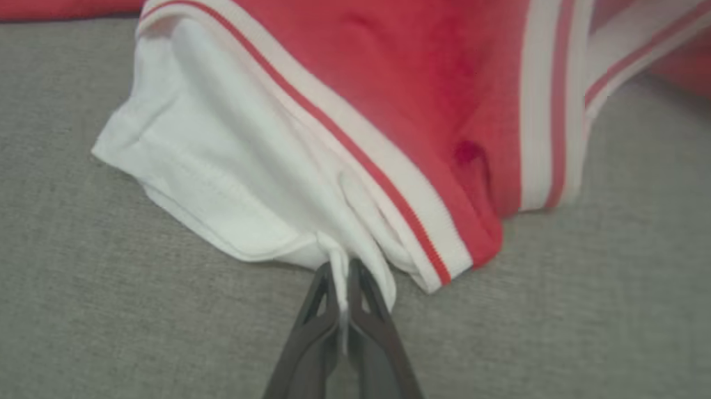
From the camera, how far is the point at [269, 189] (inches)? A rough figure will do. 4 in
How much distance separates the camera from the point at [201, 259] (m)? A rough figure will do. 0.11 m
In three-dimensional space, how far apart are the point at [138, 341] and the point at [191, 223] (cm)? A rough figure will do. 4 cm
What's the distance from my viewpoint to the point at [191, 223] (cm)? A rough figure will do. 11 cm
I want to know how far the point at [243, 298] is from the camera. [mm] 108 mm
